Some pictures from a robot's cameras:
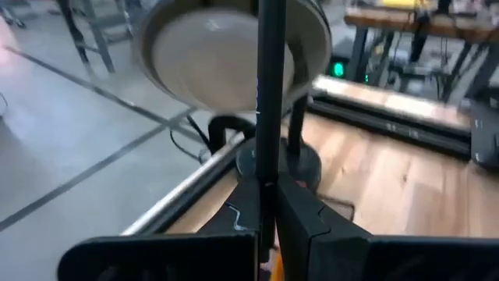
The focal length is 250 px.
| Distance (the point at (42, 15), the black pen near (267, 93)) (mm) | 6485 |
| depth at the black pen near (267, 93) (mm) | 88 |
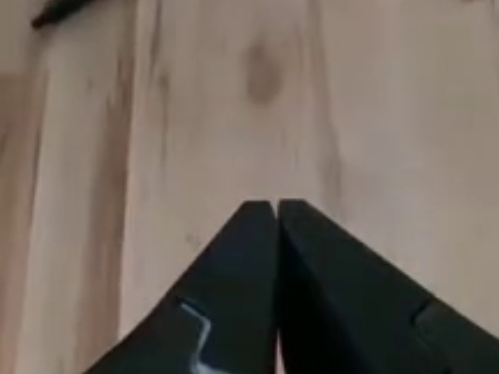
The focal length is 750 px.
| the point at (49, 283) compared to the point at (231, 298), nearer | point at (231, 298) |
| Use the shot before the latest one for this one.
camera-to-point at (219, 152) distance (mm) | 415 |
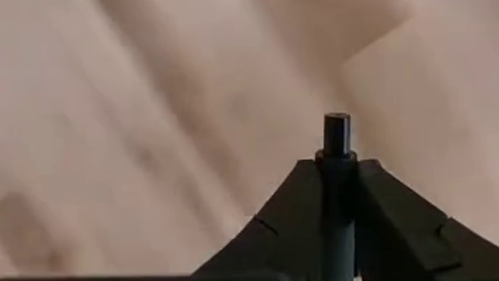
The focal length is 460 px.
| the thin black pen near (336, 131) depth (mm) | 102 |
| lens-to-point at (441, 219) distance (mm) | 74 |
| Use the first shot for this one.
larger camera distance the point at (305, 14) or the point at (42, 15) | point at (42, 15) |
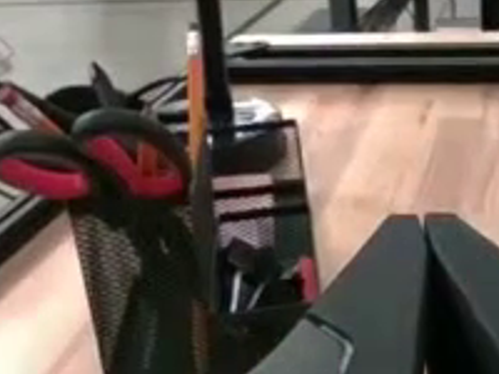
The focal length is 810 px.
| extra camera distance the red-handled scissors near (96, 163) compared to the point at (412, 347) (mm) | 276 |
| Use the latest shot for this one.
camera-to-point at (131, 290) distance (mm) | 377 |
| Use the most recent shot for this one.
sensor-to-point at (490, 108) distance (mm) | 668 |
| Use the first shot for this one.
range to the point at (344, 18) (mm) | 1292 |
